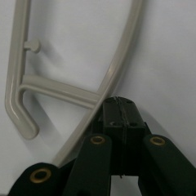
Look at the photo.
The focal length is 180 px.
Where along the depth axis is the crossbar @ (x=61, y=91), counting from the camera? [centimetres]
About 13.7 cm
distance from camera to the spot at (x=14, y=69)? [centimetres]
About 14.3 cm
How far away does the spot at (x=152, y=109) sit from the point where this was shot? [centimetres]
About 13.5 cm
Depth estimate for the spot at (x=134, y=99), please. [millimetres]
About 140 mm
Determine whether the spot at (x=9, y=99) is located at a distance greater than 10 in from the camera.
Nope
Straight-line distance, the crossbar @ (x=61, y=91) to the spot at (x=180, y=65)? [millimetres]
About 92 mm
